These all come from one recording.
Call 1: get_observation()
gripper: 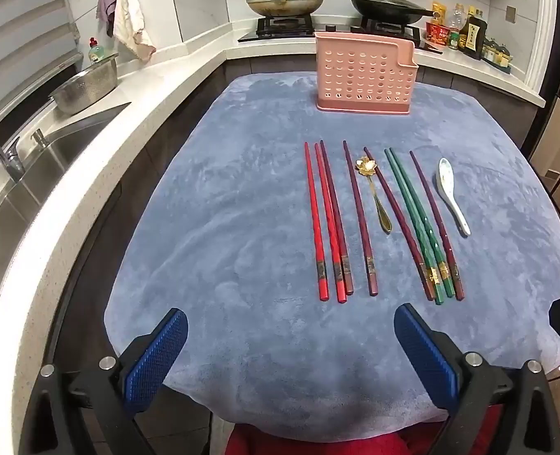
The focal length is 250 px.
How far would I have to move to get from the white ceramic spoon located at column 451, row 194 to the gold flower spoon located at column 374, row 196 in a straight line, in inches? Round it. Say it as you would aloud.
Four inches
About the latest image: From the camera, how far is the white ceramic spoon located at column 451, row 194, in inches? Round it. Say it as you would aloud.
Eleven inches
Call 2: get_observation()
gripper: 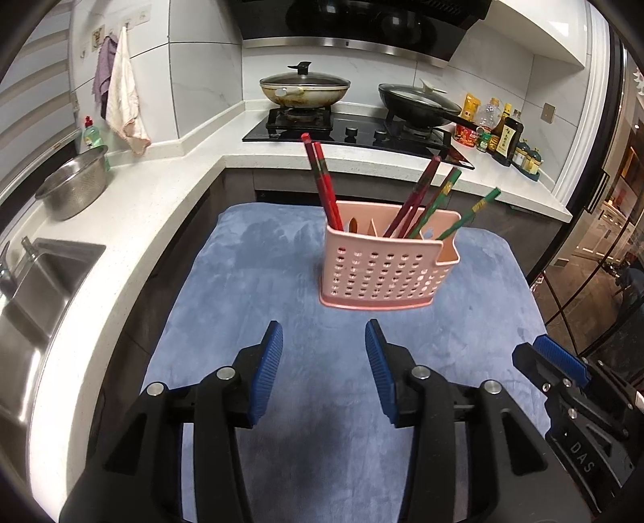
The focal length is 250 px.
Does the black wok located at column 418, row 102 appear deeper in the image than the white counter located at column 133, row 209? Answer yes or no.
Yes
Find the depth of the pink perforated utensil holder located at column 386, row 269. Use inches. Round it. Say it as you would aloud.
Twelve inches
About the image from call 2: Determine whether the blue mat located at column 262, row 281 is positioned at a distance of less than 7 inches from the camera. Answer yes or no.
No
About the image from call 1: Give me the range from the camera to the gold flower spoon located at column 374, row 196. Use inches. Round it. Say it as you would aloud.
Twelve inches
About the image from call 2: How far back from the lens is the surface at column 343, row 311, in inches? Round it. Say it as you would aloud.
Fourteen inches
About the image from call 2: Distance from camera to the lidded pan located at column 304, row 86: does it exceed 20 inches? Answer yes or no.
Yes
